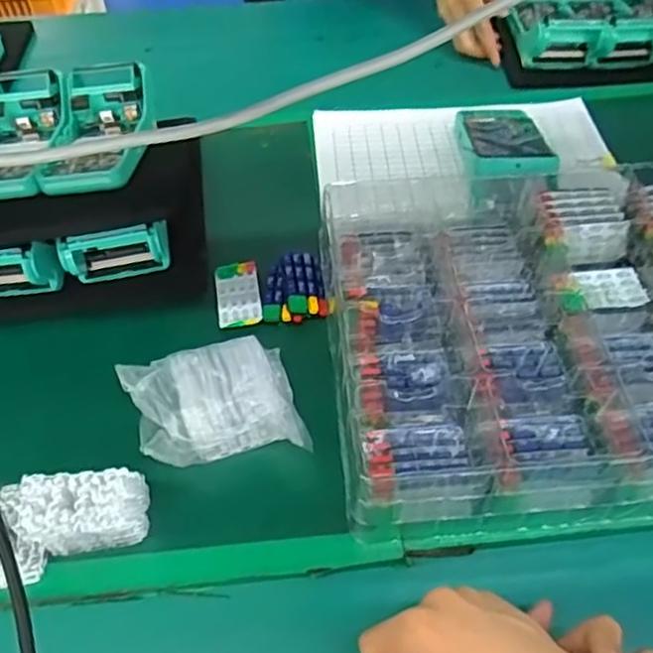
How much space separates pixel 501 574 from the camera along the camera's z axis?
1.430 feet

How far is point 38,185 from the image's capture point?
1.762 feet

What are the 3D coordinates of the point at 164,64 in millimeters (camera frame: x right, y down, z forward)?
(-202, -327, 793)

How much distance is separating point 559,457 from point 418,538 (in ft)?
0.35

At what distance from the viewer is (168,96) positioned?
0.76m

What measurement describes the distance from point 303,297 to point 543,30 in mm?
450

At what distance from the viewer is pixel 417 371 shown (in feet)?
1.50

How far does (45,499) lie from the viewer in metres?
0.39

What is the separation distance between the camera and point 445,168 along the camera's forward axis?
64.1cm

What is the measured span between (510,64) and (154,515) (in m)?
0.67

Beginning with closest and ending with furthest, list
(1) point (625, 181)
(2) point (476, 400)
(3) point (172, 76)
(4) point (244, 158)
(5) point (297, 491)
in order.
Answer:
(2) point (476, 400) < (5) point (297, 491) < (1) point (625, 181) < (4) point (244, 158) < (3) point (172, 76)

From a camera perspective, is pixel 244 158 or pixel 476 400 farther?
pixel 244 158

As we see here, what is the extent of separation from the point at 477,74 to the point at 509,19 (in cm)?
8.9

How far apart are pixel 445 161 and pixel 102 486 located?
45.1 centimetres

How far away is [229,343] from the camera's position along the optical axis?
477 mm

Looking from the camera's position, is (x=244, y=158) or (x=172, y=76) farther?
(x=172, y=76)

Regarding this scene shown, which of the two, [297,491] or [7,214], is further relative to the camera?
[7,214]

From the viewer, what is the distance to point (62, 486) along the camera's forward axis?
1.290 ft

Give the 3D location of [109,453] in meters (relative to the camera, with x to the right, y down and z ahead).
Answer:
(-0.157, 0.092, 0.461)

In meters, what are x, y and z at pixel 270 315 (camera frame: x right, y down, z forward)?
(-0.046, -0.009, 0.526)

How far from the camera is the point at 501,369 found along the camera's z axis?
0.46 meters

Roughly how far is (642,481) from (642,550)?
3.01 inches

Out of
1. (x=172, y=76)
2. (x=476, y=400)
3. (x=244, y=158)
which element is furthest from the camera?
(x=172, y=76)
